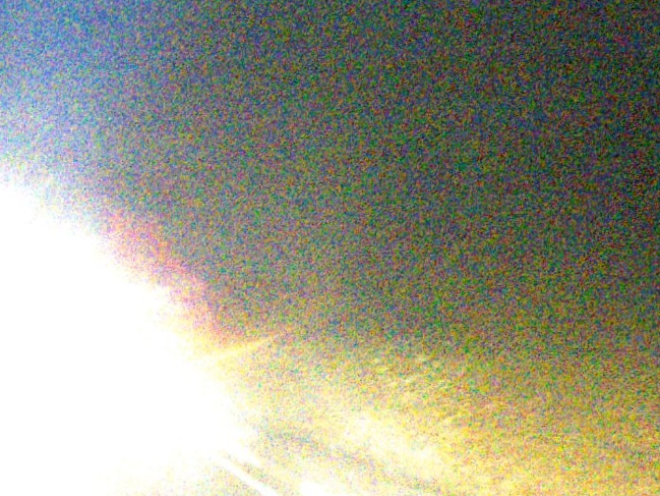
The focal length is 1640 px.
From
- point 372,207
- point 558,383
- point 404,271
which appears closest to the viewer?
point 558,383

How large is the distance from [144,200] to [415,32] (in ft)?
166

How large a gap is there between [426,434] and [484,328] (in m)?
4.20

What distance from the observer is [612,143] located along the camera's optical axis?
22021 millimetres

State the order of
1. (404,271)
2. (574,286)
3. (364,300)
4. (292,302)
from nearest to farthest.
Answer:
(574,286) → (404,271) → (364,300) → (292,302)

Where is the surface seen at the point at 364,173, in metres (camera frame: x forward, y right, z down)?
(34.11, 0.69, -1.44)

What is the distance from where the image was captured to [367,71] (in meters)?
31.5

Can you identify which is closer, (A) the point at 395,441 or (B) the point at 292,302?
(A) the point at 395,441

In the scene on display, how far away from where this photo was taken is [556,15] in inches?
1001

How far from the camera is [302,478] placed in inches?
602

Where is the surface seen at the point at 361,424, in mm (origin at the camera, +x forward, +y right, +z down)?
(19533, 365, 1981)

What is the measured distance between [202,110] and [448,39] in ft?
85.0

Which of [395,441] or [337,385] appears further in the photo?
[337,385]

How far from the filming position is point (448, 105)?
2633 centimetres

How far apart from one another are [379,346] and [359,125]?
47.9 feet

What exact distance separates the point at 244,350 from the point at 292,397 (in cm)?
1191

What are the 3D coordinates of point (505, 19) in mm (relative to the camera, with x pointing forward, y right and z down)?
(27049, 2761, -3456)

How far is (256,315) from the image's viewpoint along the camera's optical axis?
4717 centimetres

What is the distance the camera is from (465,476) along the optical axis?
49.1ft

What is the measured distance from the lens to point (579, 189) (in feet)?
70.9

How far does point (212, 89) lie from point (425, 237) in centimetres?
2757

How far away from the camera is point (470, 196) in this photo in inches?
1094

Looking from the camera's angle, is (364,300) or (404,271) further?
(364,300)
